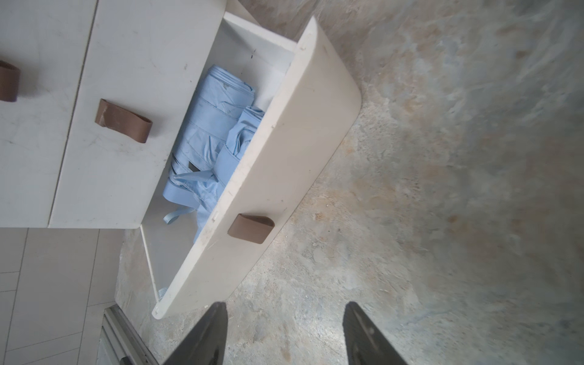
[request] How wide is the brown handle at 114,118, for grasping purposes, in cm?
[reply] Maybe 2.0 centimetres.
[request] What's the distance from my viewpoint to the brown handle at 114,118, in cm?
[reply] About 17.5 centimetres.
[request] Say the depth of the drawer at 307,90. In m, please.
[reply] About 0.127 metres from the camera.
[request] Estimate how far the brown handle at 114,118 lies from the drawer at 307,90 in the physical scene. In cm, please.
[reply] That's roughly 16.7 centimetres.
